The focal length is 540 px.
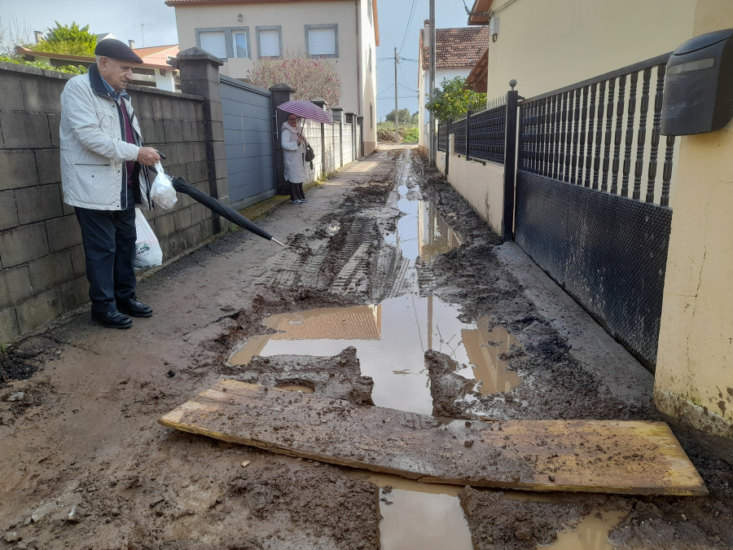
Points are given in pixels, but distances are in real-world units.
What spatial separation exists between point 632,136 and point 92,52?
25753mm

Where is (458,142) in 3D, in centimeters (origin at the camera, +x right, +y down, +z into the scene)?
(214, -311, 1268)

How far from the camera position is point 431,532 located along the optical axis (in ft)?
6.86

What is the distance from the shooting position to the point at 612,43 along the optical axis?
6469 mm

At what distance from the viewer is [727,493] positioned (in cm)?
215

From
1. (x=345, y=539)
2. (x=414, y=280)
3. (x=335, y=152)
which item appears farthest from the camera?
(x=335, y=152)

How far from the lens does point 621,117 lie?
12.1 feet

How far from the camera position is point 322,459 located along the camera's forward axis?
2412 mm

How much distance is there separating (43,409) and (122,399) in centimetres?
38

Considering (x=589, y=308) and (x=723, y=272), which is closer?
(x=723, y=272)

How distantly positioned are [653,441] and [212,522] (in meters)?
1.92

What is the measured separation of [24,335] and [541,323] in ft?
11.8

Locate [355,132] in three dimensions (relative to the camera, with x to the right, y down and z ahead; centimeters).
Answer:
(-48, -621, 2359)

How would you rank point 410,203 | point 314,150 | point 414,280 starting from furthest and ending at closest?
point 314,150 → point 410,203 → point 414,280

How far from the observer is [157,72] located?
21.2m

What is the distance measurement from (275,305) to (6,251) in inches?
81.6

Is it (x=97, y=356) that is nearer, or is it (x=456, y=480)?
(x=456, y=480)

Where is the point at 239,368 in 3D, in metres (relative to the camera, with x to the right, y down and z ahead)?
(-0.83, 0.61, 3.54)

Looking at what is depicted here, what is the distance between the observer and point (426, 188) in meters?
13.8

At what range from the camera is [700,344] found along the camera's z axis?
2373 millimetres

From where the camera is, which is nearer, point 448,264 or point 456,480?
point 456,480

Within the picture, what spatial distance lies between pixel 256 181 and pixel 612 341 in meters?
7.39

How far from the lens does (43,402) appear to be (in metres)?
2.92
